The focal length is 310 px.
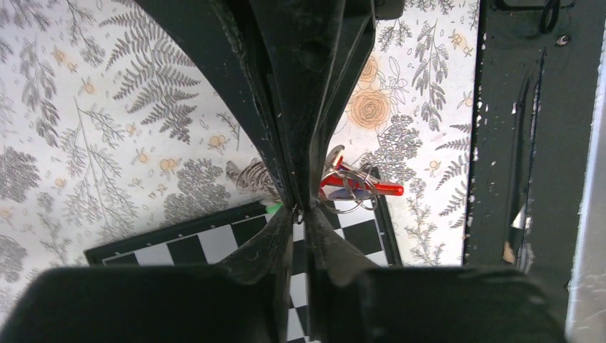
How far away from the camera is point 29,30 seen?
0.307 m

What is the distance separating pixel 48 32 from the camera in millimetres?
307

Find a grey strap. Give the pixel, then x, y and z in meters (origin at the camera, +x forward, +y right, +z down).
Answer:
(251, 175), at (0.328, -0.057, 0.001)

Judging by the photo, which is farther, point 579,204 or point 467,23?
point 579,204

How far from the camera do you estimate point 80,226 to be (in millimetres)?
336

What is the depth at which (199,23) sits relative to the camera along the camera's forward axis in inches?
2.72

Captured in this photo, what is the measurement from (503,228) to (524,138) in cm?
9.9

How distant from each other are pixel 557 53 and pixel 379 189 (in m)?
0.227

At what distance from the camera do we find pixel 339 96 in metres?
0.128

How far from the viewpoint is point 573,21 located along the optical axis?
0.301 m

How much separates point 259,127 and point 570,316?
0.084m

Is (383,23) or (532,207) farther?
(532,207)

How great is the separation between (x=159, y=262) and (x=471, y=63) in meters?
0.384

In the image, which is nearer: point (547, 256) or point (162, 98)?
point (162, 98)

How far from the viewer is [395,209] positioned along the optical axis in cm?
33.3

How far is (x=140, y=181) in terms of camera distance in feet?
1.079

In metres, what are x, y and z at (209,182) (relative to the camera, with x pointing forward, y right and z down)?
(0.329, -0.102, 0.008)

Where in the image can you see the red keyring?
[361,187]

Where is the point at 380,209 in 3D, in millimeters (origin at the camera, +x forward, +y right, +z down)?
(312, 77, 35)
